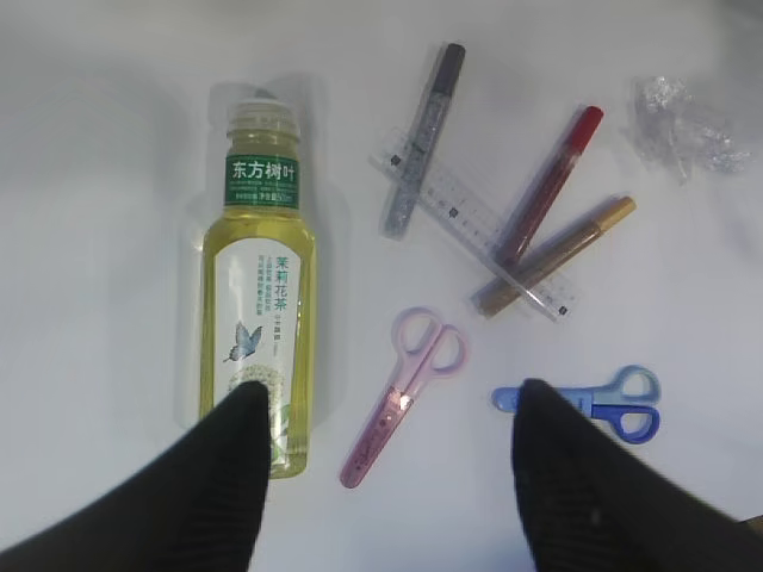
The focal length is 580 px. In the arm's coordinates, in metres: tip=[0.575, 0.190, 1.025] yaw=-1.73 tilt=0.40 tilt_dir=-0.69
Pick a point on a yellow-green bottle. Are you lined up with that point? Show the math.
Yellow-green bottle: at (258, 327)
Where the gripper would land: (310, 321)
Offset right in the image ≈ -0.028 m
Offset up in the image ≈ -0.001 m
Image right, in the arm's axes = (cos(yaw), sin(yaw)) = (cos(-1.73), sin(-1.73)) = (-0.159, -0.987)
Image up, in the arm's axes = (-sin(yaw), cos(yaw)) = (0.987, -0.159)
Move = offset right × image right + offset up × image up = -0.028 × (-0.159, -0.987) + (-0.001) × (0.987, -0.159) = (0.003, 0.028) m
Goal = tip + move = (0.575, 0.190) + (0.003, 0.028) = (0.578, 0.218) m
Distance to move = √(0.003² + 0.028²) = 0.028 m
Lined up (within 0.02 m)? 0.028 ≥ 0.02, so no
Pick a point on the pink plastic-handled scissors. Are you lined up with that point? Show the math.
Pink plastic-handled scissors: at (417, 368)
Where the gripper would land: (310, 321)
Offset right in the image ≈ 0.074 m
Offset up in the image ≈ -0.039 m
Image right, in the arm's axes = (cos(yaw), sin(yaw)) = (cos(-1.73), sin(-1.73)) = (-0.159, -0.987)
Image up, in the arm's axes = (-sin(yaw), cos(yaw)) = (0.987, -0.159)
Move = offset right × image right + offset up × image up = 0.074 × (-0.159, -0.987) + (-0.039) × (0.987, -0.159) = (-0.050, -0.067) m
Goal = tip + move = (0.575, 0.190) + (-0.050, -0.067) = (0.525, 0.123) m
Distance to move = √((-0.050)² + (-0.067)²) = 0.084 m
Lined up (within 0.02 m)? 0.084 ≥ 0.02, so no
